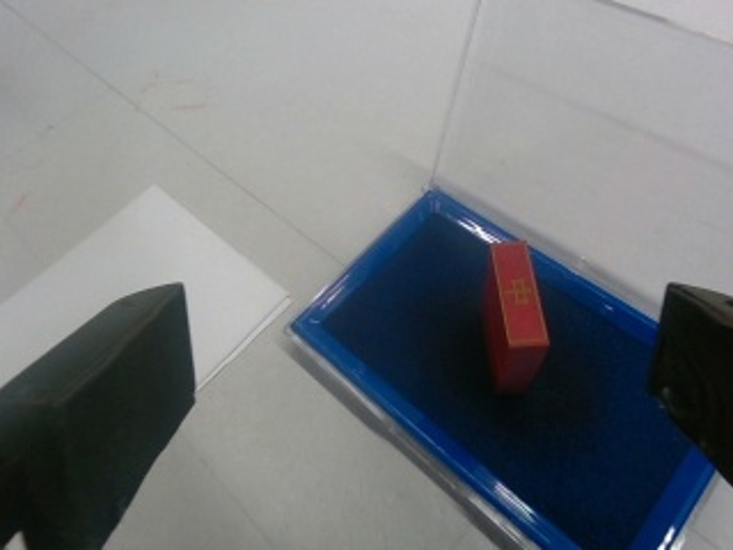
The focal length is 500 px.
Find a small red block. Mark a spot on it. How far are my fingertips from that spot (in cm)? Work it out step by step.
Where the fingertips would meet: at (414, 303), depth ≈ 11.2 cm
Small red block: at (516, 315), depth ≈ 13.0 cm
Forward = object depth − fingertip depth = 13.0 − 11.2 = 1.8 cm
Right of the fingertips ≈ 2.8 cm
Down from the fingertips ≈ 0.4 cm
Total distance = √(forward² + right² + down²) = √(1.8² + 2.8² + 0.4²) = 3.4 cm
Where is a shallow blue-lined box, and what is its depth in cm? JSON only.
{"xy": [429, 379], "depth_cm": 16.7}
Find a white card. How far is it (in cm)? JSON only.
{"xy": [62, 310], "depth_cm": 22.0}
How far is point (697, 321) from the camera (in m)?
0.083
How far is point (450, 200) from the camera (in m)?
0.200
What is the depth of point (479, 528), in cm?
15.6
